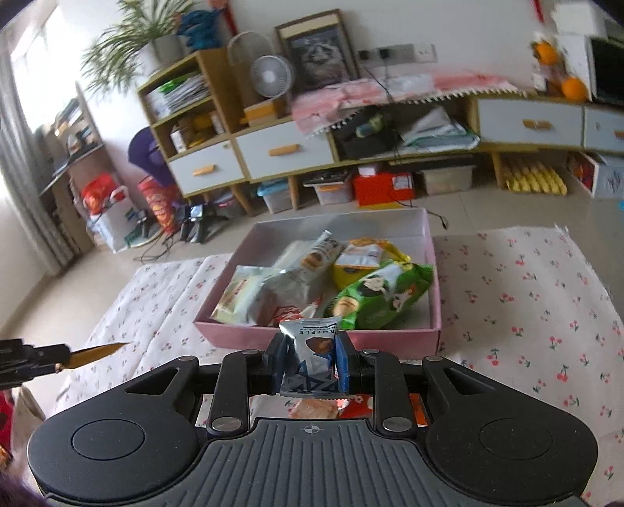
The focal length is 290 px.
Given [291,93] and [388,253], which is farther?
[291,93]

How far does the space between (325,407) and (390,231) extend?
10.02 inches

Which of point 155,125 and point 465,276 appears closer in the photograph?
point 465,276

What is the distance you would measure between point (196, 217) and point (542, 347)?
4.438 ft

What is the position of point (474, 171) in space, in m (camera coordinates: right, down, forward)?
(0.693, -0.419, 1.063)

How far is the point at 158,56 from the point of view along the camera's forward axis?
858mm

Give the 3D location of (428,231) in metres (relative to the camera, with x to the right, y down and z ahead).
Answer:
(0.135, -0.044, 0.321)

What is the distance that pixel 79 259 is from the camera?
6.312 feet

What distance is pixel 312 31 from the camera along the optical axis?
90.4cm

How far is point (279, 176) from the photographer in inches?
44.87

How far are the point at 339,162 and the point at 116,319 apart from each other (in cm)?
90.9

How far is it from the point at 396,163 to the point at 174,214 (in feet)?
3.863

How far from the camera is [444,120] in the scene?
0.878m

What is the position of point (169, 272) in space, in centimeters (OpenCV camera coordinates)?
(-27.1, 0.6, 50.5)

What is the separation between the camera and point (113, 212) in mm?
1472

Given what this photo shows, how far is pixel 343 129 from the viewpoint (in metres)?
0.943

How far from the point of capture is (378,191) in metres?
1.082

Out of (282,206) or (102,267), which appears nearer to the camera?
(282,206)

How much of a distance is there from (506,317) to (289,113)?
3.525 ft

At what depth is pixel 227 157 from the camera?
112.3 centimetres

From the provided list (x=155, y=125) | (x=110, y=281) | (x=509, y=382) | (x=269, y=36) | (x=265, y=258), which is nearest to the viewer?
(x=509, y=382)

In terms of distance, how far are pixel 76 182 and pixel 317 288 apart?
2029 mm

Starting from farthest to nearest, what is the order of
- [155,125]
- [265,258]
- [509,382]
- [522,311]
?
[155,125], [265,258], [522,311], [509,382]
